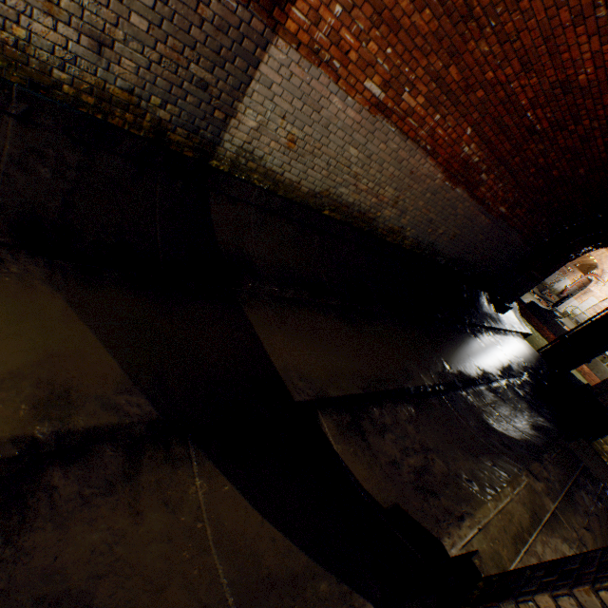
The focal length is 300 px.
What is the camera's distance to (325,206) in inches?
203

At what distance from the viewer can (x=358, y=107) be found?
405 cm

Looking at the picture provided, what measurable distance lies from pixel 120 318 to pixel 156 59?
2.54m

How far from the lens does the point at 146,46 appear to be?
286cm

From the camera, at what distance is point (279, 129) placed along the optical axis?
3.90 metres

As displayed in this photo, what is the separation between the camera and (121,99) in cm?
309

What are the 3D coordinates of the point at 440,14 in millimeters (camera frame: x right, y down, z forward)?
(1532, -3251, 3416)

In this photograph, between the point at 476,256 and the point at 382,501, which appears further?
the point at 476,256

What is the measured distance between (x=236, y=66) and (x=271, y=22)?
20.6 inches

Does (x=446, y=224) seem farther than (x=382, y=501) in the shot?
Yes

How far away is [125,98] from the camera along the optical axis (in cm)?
310

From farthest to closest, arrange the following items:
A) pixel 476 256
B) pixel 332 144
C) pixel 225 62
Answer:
1. pixel 476 256
2. pixel 332 144
3. pixel 225 62

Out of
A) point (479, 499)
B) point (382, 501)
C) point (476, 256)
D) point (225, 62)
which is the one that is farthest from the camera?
point (476, 256)

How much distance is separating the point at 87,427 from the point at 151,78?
3249 mm

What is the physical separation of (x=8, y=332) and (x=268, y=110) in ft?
11.1

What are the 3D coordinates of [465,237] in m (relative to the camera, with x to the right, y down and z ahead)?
(4.02, -1.66, 7.54)

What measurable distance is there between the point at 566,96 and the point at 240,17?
191 inches

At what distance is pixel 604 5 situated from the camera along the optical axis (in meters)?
3.28

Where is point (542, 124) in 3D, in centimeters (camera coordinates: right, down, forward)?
(402, -302, 512)

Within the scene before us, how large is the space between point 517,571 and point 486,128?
19.0 feet

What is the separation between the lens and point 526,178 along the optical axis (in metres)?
6.43

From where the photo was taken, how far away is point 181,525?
1.70 m

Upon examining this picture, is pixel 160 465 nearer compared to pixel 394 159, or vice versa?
pixel 160 465
